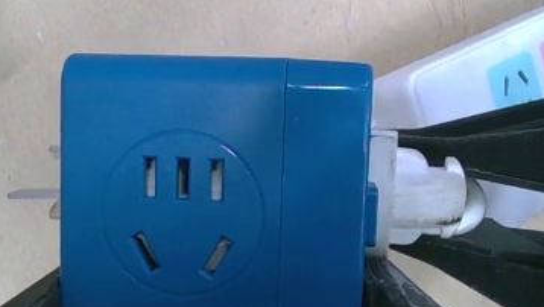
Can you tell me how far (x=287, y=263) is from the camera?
119 millimetres

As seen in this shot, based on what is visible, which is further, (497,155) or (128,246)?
(497,155)

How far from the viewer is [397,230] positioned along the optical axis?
0.168m

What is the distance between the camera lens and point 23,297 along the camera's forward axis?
4.54 inches

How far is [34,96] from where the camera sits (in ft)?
0.881

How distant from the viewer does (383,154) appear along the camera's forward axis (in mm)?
147

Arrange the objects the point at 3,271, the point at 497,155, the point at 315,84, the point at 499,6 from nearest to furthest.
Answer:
the point at 315,84 → the point at 497,155 → the point at 3,271 → the point at 499,6

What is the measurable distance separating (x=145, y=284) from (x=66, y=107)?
0.037 meters

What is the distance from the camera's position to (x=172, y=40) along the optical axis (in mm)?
294

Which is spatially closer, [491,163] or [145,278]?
[145,278]

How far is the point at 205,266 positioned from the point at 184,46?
0.192m

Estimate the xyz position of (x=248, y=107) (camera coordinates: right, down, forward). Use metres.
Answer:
(-0.004, -0.008, 0.119)

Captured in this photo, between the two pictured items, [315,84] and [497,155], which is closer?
[315,84]

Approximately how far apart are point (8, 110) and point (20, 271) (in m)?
0.066

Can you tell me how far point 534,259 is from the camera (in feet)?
0.543

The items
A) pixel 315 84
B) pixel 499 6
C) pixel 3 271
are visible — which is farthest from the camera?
pixel 499 6

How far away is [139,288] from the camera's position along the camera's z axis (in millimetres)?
121

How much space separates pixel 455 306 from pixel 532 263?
20.5cm

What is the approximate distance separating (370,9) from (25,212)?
0.195 m

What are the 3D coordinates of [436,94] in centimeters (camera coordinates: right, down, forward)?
(7.6, -2.7, 30.2)

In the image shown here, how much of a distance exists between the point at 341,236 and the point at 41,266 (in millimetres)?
186

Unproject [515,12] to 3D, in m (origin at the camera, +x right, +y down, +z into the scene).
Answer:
(0.141, -0.081, 0.380)

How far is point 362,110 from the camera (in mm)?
118
